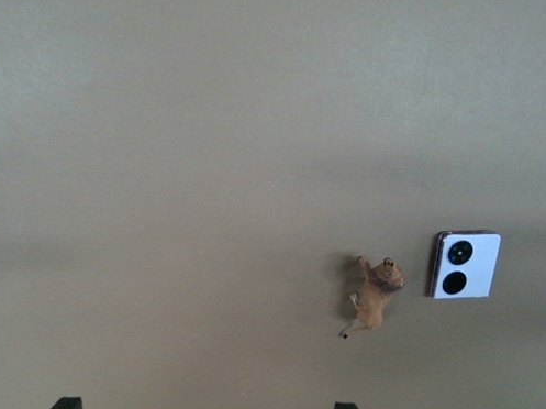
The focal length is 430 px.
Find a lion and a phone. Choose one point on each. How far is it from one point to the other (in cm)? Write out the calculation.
Lion: pixel (371, 300), depth ≈ 48.6 cm
Phone: pixel (465, 265), depth ≈ 51.4 cm
Difference in the image plane ≈ 13.0 cm
Depth difference = 51.4 − 48.6 = 2.8 cm
Straight-line distance = √(difference in the image plane² + depth difference²) = √(13.0² + 2.8²) = 13.3 cm
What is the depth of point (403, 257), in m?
0.52
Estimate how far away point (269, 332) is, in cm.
54.4
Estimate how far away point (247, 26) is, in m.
0.42
